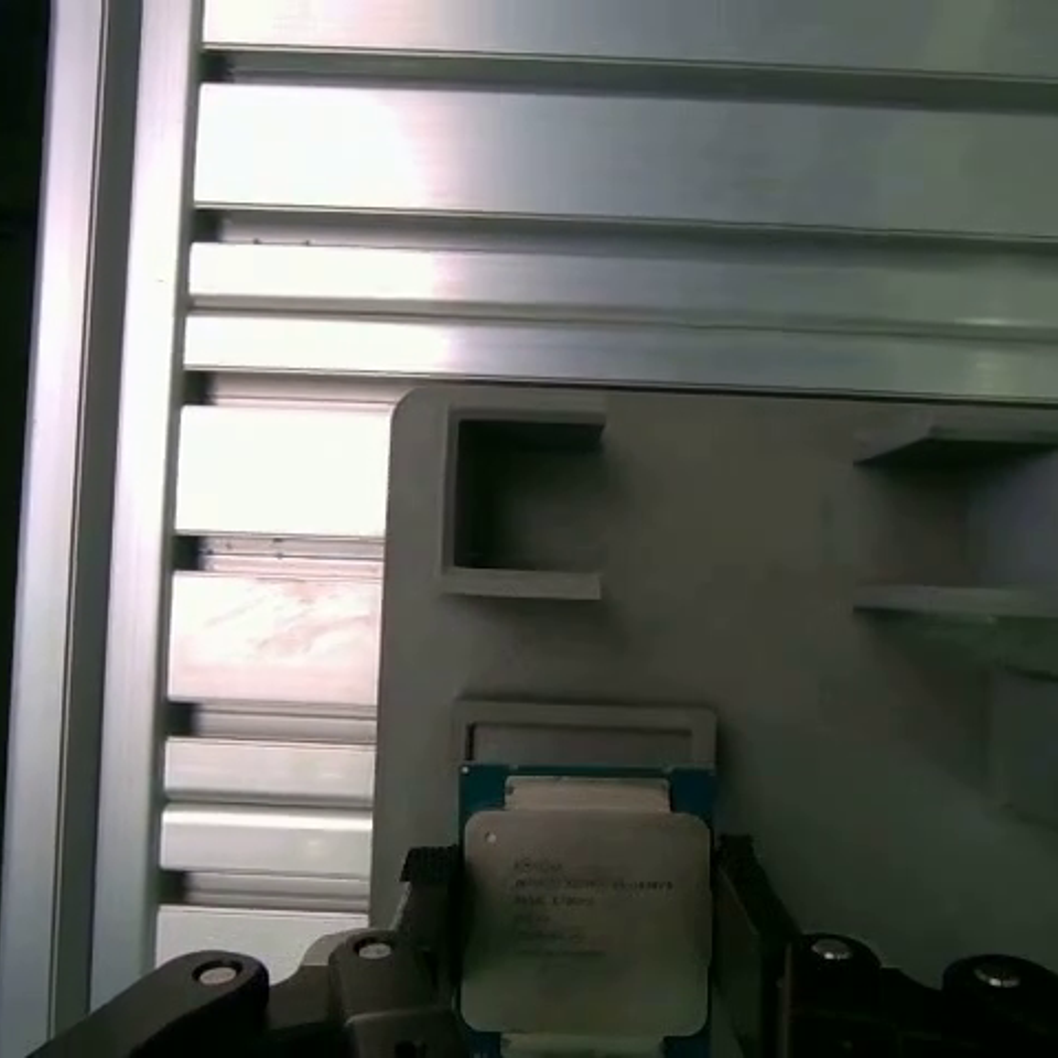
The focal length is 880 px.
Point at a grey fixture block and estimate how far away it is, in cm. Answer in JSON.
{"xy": [979, 516], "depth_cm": 19.6}
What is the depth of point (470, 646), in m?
0.202
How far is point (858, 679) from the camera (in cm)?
20.1
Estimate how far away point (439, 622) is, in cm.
20.2
